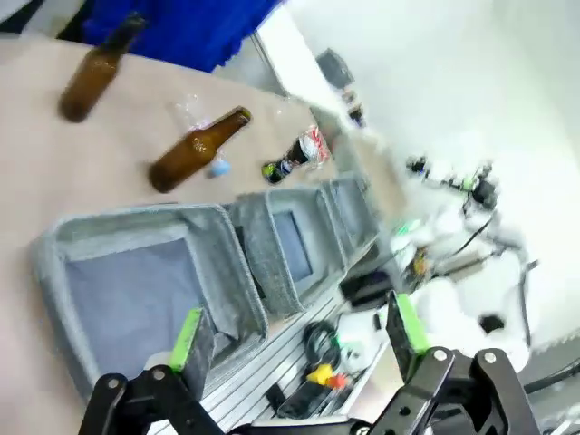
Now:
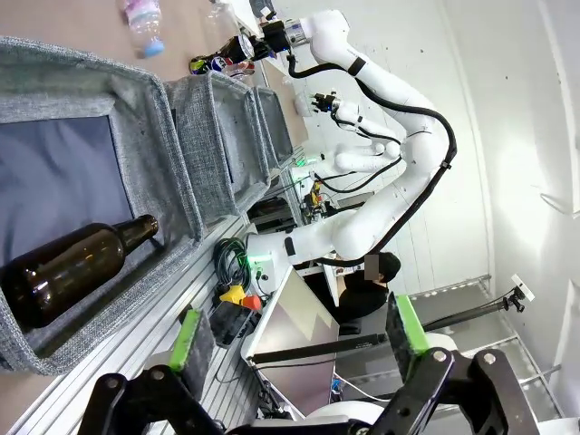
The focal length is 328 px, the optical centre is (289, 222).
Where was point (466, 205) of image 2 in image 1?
[571, 249]
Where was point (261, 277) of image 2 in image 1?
[352, 355]
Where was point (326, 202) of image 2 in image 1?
[431, 268]
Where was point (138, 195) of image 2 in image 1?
[215, 300]
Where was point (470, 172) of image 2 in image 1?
[571, 213]
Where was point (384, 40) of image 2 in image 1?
[465, 91]
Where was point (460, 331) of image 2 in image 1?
[570, 385]
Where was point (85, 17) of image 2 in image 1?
[154, 152]
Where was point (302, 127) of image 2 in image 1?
[399, 194]
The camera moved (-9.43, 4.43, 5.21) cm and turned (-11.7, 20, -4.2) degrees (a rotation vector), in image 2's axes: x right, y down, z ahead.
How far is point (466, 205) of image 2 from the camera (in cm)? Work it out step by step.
Same point in image 1: (571, 249)
Lens distortion: too large to triangulate
Estimated depth ≈ 327.7 cm
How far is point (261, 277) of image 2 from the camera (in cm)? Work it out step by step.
Same point in image 1: (352, 355)
Lens distortion: too large to triangulate
Estimated depth ≈ 99.8 cm
